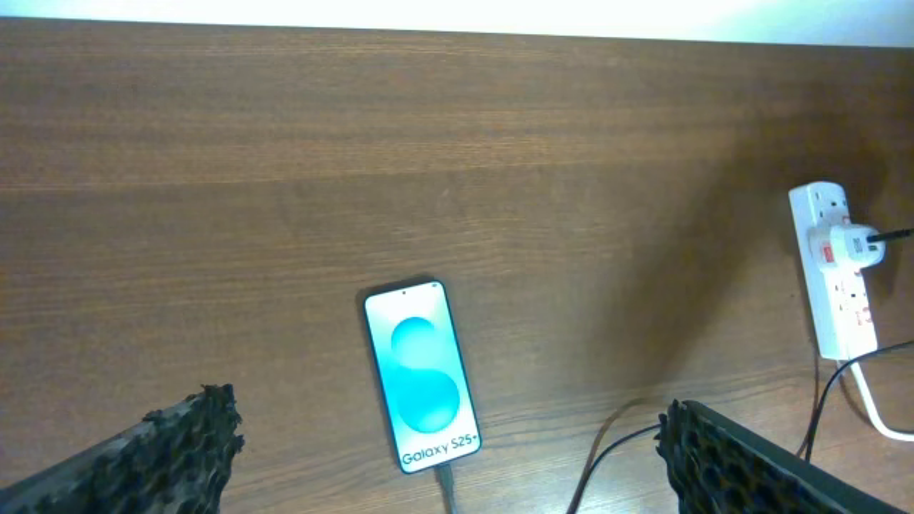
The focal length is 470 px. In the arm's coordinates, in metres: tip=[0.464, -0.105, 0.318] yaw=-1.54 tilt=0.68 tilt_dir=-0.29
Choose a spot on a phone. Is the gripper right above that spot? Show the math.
Phone: pixel (407, 313)
Spot straight below the gripper: (363, 362)
Offset right in the picture: about 0.036 m
Offset up in the picture: about 0.044 m
Picture right, in the arm's axes = (cos(yaw), sin(yaw)) = (cos(-1.54), sin(-1.54)) = (0.031, -1.000)
Picture up, in the arm's axes = (-sin(yaw), cos(yaw)) = (1.000, 0.031)
Move = offset right * picture right + offset up * picture up = 0.036 * (0.031, -1.000) + 0.044 * (1.000, 0.031) = (0.045, -0.035) m
Target = tip + move = (0.464, -0.105) + (0.045, -0.035) = (0.509, -0.140) m
Length of the move = sqrt(0.045^2 + (-0.035)^2) = 0.057 m
Lined up (within 0.02 m)? 0.057 >= 0.02, so no
